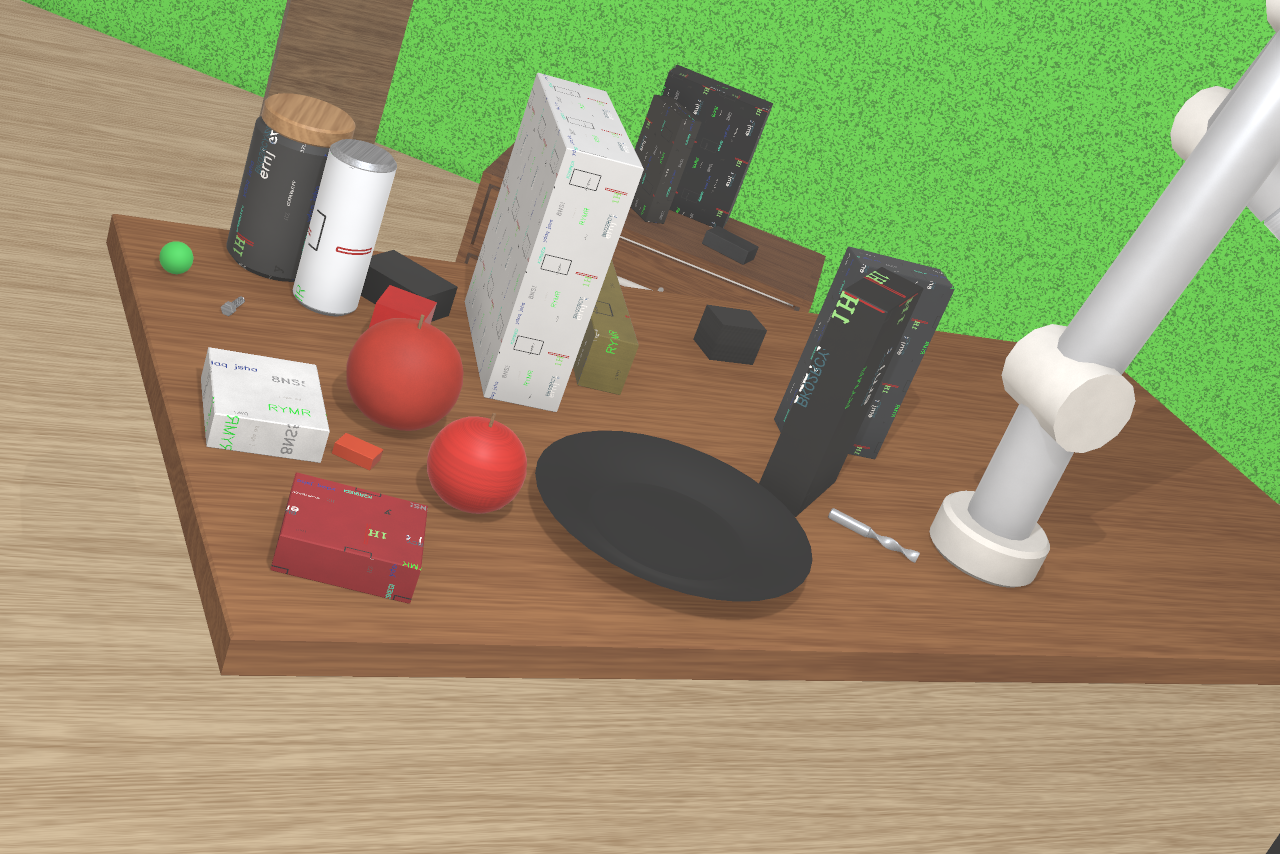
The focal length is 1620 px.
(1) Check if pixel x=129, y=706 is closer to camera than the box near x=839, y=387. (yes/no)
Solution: No
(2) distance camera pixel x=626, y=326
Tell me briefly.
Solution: The depth of pixel x=626, y=326 is 1.35 m.
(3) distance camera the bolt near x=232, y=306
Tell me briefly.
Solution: In camera coordinates, the bolt near x=232, y=306 has a depth of 1.24 m.
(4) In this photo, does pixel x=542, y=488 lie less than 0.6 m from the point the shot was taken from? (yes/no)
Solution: No
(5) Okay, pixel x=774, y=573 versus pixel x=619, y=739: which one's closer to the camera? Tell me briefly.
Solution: For pixel x=774, y=573 versus pixel x=619, y=739, closer to the camera is pixel x=774, y=573.
